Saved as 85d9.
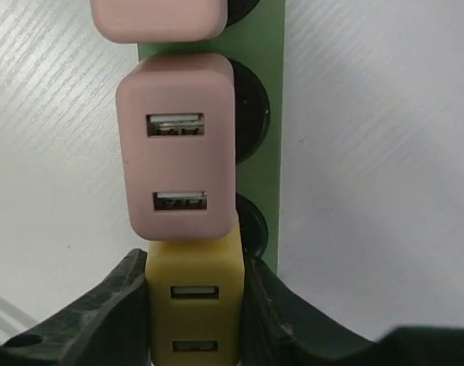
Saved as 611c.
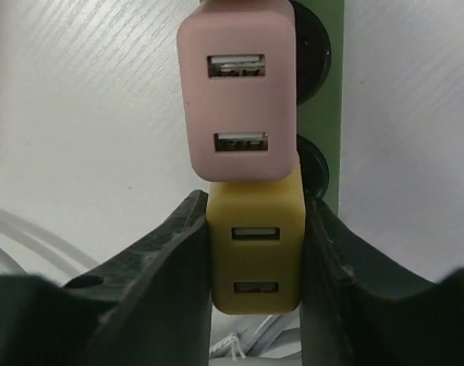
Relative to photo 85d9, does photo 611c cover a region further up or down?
down
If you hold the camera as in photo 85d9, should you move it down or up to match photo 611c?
down
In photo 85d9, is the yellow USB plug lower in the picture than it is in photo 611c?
yes
